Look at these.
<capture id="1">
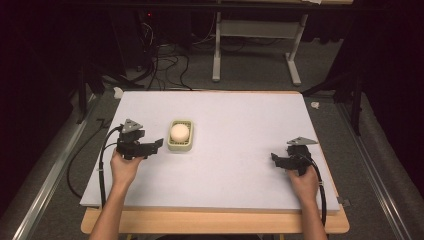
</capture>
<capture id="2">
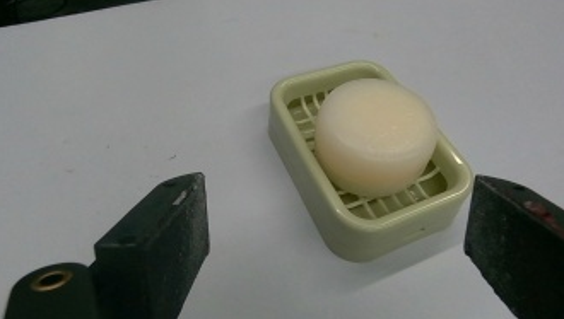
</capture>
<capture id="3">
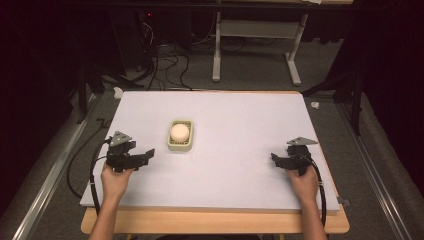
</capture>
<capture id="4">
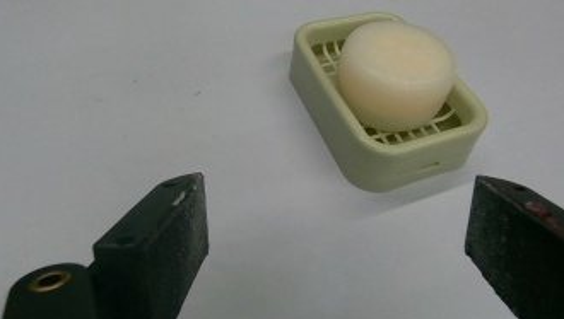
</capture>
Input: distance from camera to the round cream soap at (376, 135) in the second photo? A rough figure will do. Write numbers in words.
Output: Seven inches
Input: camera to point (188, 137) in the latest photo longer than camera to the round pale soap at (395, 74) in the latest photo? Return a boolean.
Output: True
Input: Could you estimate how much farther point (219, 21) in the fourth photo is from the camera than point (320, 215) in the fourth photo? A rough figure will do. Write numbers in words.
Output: Four inches
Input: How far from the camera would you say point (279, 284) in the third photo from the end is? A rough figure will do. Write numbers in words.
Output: Eight inches
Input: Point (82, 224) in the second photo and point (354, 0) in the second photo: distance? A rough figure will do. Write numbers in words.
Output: Twelve inches
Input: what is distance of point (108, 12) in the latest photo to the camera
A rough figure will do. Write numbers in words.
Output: Twelve inches
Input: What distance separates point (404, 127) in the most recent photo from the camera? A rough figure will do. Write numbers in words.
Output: Eight inches
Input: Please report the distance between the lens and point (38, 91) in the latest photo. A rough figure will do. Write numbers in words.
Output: Ten inches
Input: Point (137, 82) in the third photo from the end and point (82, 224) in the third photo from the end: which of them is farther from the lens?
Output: Point (137, 82) in the third photo from the end
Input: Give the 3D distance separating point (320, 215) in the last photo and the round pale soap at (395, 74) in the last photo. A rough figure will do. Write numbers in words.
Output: Three inches
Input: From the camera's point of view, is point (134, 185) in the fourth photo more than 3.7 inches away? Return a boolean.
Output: True
